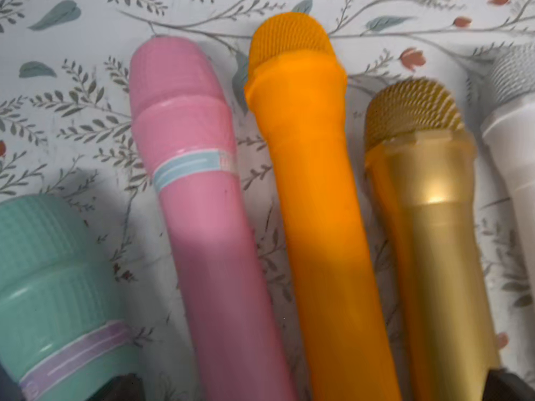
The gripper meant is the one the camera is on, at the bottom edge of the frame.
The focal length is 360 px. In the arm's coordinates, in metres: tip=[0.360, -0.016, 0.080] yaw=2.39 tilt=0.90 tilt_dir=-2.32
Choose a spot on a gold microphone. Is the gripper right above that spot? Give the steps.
Gold microphone: at (419, 144)
Spot straight below the gripper: (311, 385)
Gap right in the image: about 0.044 m
Gap up in the image: about 0.081 m
Image right, in the arm's axes = (cos(yaw), sin(yaw)) = (cos(2.39), sin(2.39)) = (-0.731, 0.683)
Image up, in the arm's axes = (-sin(yaw), cos(yaw)) = (-0.683, -0.731)
Move = gap right * image right + gap up * image up = 0.044 * (-0.731, 0.683) + 0.081 * (-0.683, -0.731) = (-0.087, -0.029) m
New position = tip + move = (0.360, -0.016) + (-0.087, -0.029) = (0.273, -0.045) m
Distance to move = sqrt((-0.087)^2 + (-0.029)^2) = 0.092 m
Lined up (within 0.02 m)? 0.092 >= 0.02, so no
